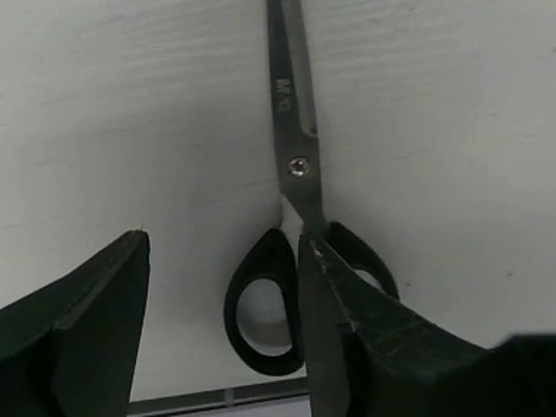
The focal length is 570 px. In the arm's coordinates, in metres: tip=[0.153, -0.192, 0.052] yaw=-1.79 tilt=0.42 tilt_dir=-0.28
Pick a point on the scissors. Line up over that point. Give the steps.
Scissors: at (290, 155)
Where the gripper would land: (222, 174)
Error right in the picture ≈ 0.022 m
Error up in the picture ≈ 0.008 m
Picture right, in the arm's axes = (cos(yaw), sin(yaw)) = (cos(-1.79), sin(-1.79)) = (-0.217, -0.976)
Picture up, in the arm's axes = (-sin(yaw), cos(yaw)) = (0.976, -0.217)
Move = error right * picture right + error up * picture up = 0.022 * (-0.217, -0.976) + 0.008 * (0.976, -0.217) = (0.003, -0.023) m
Goal = tip + move = (0.153, -0.192) + (0.003, -0.023) = (0.156, -0.215) m
Length of the move = sqrt(0.003^2 + (-0.023)^2) = 0.023 m
Lined up to begin with (within 0.02 m)? 0.023 >= 0.02, so no
